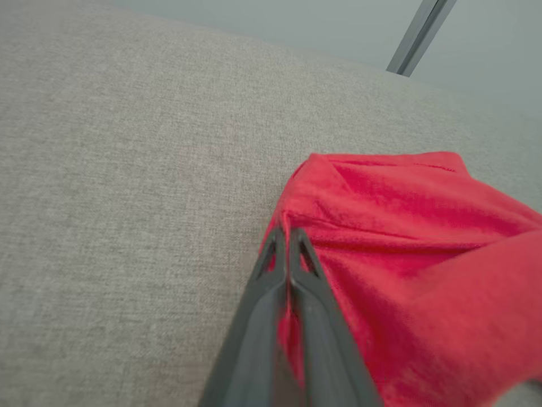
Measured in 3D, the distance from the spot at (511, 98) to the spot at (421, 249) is 31.2 inches.
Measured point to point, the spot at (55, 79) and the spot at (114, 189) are 4.0 inches apart.
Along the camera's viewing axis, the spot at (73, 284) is 4.1 inches out.
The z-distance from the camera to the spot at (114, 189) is 5.2 inches.
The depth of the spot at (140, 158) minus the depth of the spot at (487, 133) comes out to -4.3 inches.
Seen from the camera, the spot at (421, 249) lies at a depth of 5.0 inches.
